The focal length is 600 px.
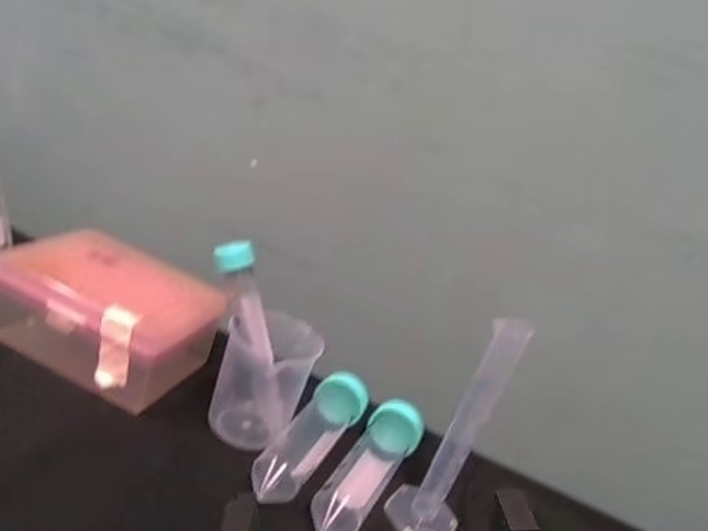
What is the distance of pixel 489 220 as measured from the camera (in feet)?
2.075

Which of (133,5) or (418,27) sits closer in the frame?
(418,27)

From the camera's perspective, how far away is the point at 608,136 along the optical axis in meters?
0.578

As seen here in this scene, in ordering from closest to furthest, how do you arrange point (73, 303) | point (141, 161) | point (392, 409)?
point (73, 303) → point (392, 409) → point (141, 161)

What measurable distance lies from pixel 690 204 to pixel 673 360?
0.525 ft

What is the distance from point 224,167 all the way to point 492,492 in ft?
1.618

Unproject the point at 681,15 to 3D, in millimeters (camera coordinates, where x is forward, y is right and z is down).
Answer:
(537, 286, -217)

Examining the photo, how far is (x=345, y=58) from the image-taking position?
0.638m

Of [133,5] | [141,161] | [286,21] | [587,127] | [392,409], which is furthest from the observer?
[141,161]

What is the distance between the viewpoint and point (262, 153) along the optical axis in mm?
695

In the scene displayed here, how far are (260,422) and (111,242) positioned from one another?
0.163 meters

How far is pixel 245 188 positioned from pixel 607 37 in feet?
1.340

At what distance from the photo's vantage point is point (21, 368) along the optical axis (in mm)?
335

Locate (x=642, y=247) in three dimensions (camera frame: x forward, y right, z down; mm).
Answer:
(593, 284, -17)

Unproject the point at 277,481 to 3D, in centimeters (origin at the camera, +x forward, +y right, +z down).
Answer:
(30.9, -4.1, 11.5)

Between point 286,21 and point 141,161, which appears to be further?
point 141,161

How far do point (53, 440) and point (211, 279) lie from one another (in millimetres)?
472

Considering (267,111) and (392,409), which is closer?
(392,409)

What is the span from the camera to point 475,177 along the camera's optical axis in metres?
0.626

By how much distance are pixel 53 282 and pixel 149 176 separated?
0.445m

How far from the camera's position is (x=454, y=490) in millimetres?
365

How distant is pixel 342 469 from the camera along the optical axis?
0.332m

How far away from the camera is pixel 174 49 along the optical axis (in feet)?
2.282
